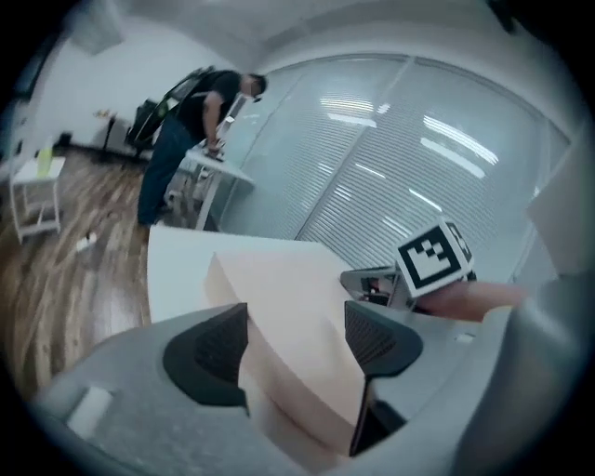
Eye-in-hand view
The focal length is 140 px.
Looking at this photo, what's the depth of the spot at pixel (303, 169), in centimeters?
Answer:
94.3
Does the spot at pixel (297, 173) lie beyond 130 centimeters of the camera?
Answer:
no
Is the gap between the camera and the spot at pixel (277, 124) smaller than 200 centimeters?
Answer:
yes
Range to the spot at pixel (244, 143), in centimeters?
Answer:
150.8
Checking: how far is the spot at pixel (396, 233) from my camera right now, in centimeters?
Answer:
59.2
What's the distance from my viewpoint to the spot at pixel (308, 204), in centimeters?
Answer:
89.5
